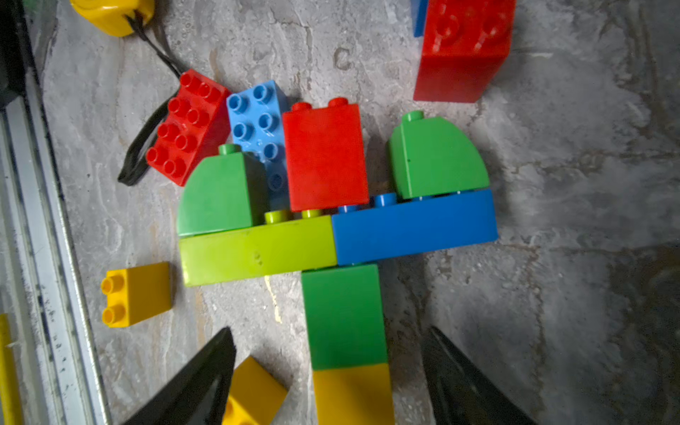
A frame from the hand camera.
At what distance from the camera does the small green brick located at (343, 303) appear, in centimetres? 9.9
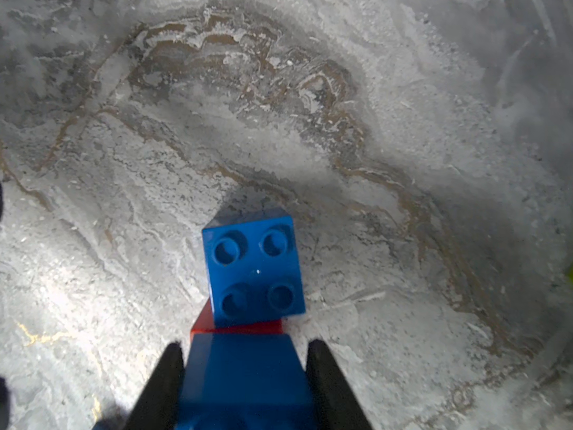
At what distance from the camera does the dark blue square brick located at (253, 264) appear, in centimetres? 10.5
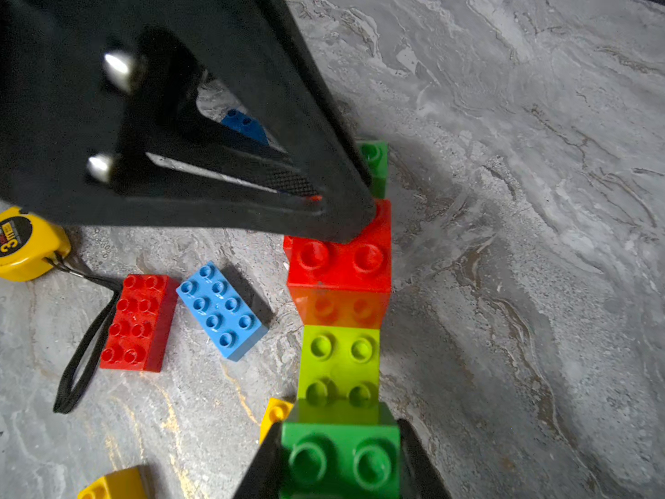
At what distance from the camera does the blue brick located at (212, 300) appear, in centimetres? 21.7
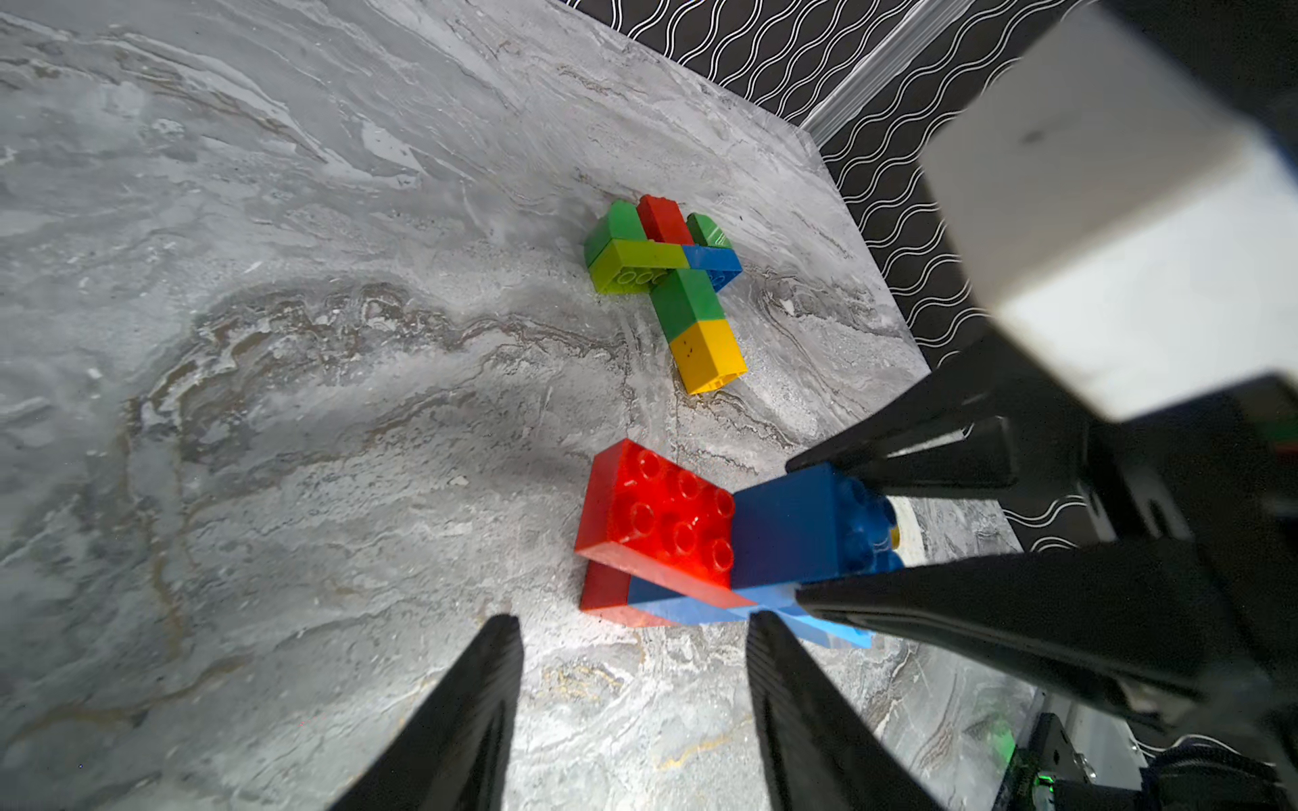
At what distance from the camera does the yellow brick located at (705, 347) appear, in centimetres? 30.1
